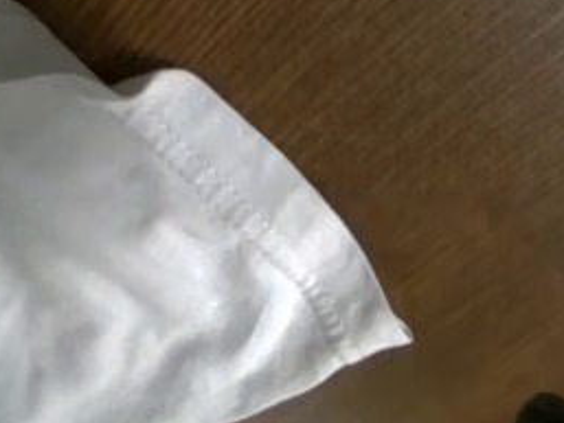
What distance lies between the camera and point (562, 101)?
0.165 m

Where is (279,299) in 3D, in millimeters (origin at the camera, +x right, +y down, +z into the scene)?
(-1, 24, 198)

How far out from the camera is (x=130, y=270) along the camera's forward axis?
0.619 ft

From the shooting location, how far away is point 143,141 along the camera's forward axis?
0.163 metres

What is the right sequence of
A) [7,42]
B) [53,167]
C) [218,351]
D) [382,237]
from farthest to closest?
[218,351], [382,237], [53,167], [7,42]

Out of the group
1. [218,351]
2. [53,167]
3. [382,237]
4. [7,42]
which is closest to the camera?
[7,42]

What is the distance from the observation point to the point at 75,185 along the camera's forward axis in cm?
17.0

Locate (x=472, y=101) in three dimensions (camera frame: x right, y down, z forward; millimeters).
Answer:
(41, -24, 163)

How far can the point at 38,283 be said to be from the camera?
7.44 inches

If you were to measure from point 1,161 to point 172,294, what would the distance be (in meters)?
0.060

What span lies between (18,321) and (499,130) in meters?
0.136

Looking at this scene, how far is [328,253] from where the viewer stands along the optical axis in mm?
189

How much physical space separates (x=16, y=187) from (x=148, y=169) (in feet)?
0.110

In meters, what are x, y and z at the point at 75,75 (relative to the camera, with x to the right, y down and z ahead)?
(-0.045, -0.030, 0.151)

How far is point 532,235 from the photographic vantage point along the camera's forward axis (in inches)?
7.46

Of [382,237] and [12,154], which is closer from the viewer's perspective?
[12,154]

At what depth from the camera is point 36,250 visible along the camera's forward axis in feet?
0.597

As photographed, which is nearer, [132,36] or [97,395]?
[132,36]

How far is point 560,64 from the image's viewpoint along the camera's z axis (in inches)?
6.27

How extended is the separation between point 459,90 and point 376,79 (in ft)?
0.061

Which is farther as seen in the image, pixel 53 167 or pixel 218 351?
pixel 218 351

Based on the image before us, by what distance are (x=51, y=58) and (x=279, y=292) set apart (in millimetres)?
88

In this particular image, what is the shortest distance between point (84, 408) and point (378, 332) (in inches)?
3.71
